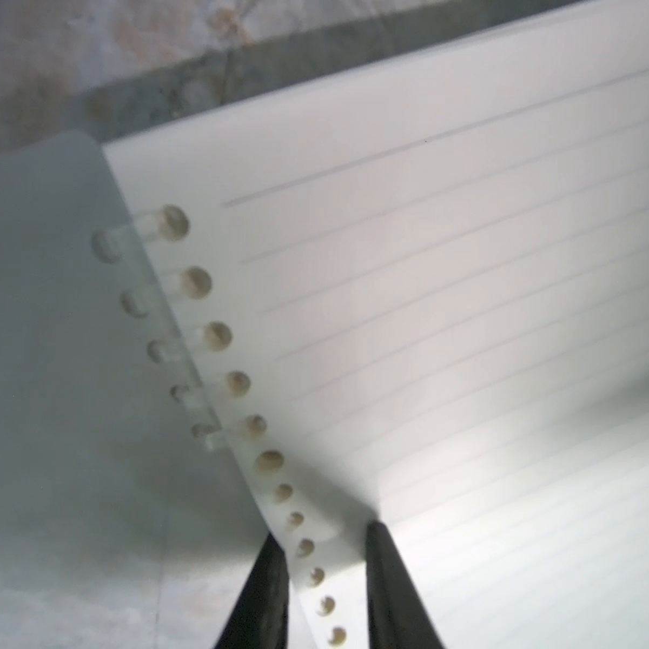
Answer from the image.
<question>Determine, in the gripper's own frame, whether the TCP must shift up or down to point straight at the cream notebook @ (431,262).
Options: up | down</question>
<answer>up</answer>
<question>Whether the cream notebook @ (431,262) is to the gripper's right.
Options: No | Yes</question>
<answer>Yes</answer>
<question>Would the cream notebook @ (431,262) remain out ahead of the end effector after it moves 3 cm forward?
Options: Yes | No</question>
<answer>No</answer>
